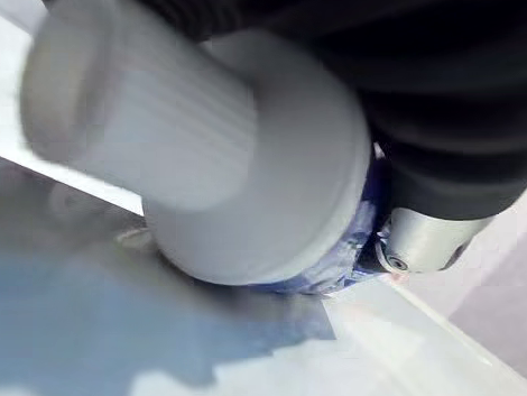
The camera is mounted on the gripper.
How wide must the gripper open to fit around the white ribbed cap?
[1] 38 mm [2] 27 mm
2
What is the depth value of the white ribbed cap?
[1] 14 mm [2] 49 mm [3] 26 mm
2
